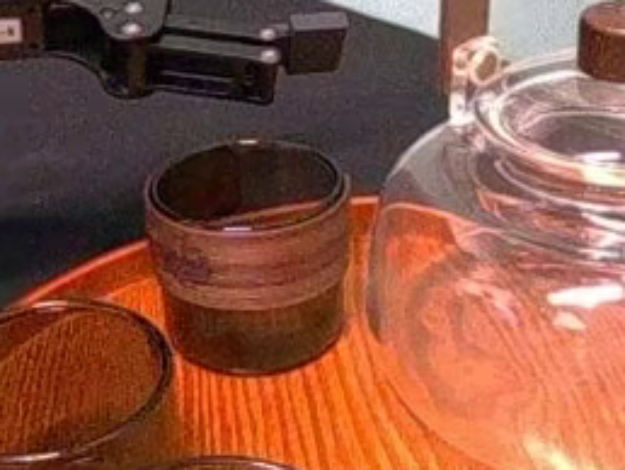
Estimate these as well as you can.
What's the difference between how far pixel [422, 54] is and how far pixel [376, 313] is from the camera?
Options: 0.65 m | 0.23 m | 0.46 m | 0.32 m
0.32 m
Pixel [124, 216] nearer to the lens than pixel [371, 459]?
Options: No | Yes
No
What's the range from the camera to pixel [514, 115]?
Options: 0.15 m | 0.28 m
0.28 m
Give me the depth of pixel [241, 71].
Options: 0.31 m | 0.20 m
0.31 m
How far is pixel [85, 42] from me, looking through this camera?
Options: 0.63 m | 0.16 m | 0.08 m | 0.31 m
0.31 m
Not the pixel distance, the real one: how far is pixel [85, 42] from pixel [376, 313]?
Options: 0.13 m | 0.06 m
0.13 m
Give me the direct distance from pixel [371, 459] to pixel [241, 71].
Options: 0.13 m | 1.23 m | 0.58 m | 0.27 m
0.13 m
